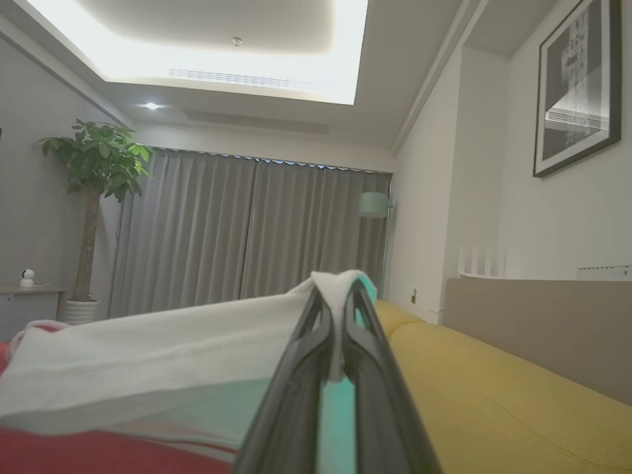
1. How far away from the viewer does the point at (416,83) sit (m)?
2.5 m
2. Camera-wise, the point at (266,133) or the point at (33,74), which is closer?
the point at (33,74)
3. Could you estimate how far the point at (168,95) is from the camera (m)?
3.2 m
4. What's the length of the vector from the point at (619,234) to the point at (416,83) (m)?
2.0 m
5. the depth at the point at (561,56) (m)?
1.3 m
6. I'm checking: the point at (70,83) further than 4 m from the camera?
no
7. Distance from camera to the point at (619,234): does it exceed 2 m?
no
